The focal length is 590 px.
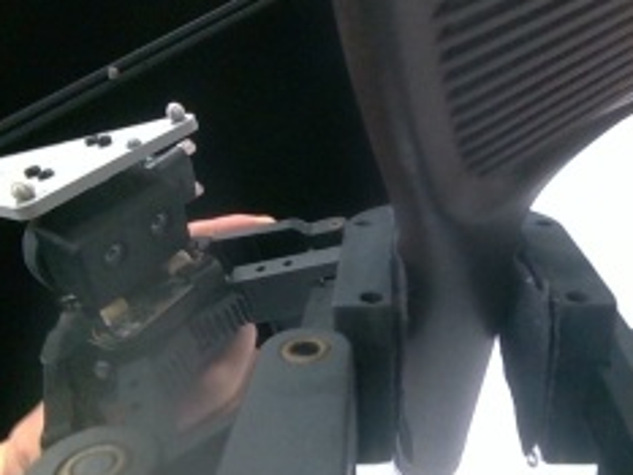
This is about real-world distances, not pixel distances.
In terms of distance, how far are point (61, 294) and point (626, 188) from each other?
0.367 meters

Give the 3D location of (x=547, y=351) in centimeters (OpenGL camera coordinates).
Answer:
(3.0, -1.5, -7.4)

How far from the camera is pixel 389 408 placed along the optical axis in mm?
78

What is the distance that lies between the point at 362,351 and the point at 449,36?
1.57 inches

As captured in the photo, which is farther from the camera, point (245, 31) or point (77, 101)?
point (245, 31)

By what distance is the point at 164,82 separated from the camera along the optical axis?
111.8 centimetres

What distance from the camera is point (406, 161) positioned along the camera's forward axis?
7.0 centimetres

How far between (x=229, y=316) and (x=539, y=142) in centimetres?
15.8

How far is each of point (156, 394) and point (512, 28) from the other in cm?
16.1

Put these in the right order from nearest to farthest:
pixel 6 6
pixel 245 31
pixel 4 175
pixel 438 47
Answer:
1. pixel 438 47
2. pixel 4 175
3. pixel 6 6
4. pixel 245 31

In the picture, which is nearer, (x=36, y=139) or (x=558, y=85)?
(x=558, y=85)

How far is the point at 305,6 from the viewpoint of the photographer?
3.910 feet

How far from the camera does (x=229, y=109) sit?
45.50 inches

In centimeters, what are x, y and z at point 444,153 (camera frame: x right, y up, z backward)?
(1.5, 1.0, -7.0)

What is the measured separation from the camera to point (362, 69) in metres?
0.063

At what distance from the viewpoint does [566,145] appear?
0.257 feet

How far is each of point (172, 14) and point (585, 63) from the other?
115.0 centimetres

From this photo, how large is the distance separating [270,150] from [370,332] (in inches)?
44.40

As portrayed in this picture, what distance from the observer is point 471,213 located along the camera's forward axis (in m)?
0.078

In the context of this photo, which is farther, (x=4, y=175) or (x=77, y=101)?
(x=77, y=101)

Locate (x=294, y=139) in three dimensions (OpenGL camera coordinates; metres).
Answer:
(-0.040, 0.197, -1.195)

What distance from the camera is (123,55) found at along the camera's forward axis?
108.9cm

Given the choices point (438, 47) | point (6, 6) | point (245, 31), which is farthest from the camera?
point (245, 31)
